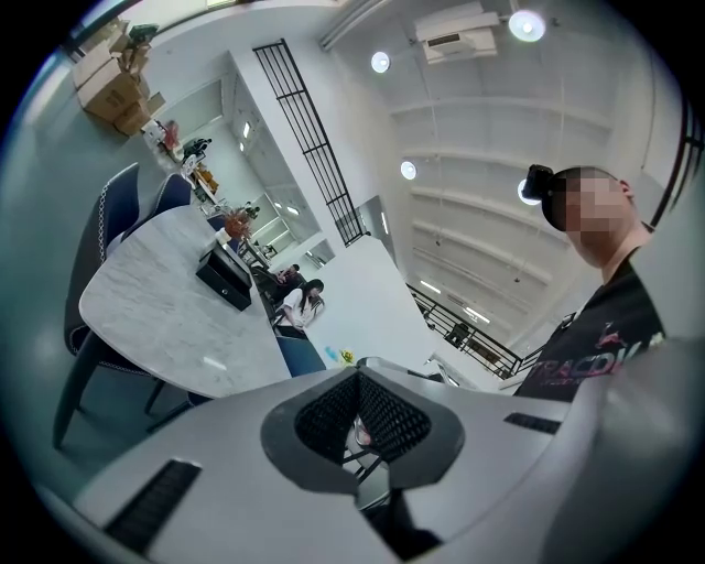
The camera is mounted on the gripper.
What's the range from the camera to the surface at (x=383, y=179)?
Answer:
4603 mm
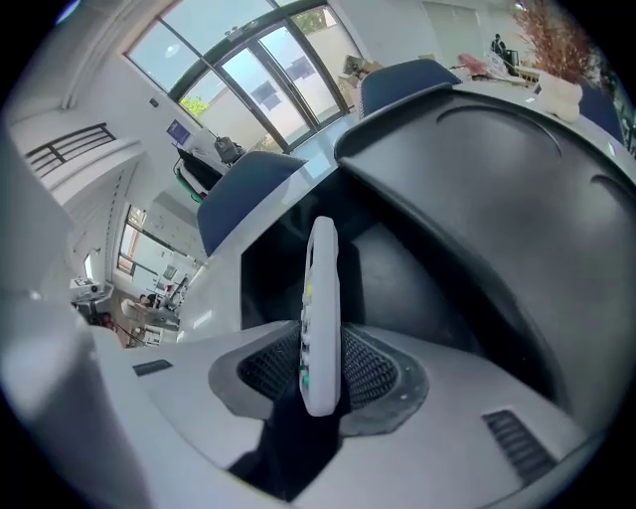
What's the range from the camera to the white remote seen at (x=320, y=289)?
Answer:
98 mm
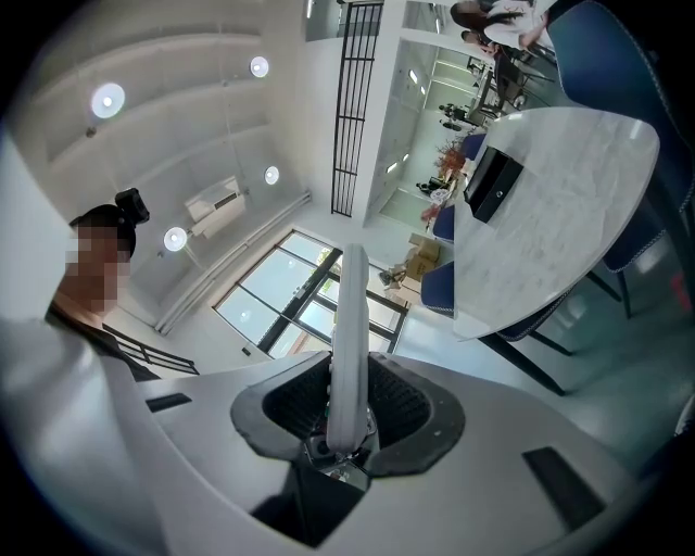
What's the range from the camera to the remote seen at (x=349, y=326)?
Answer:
98 mm
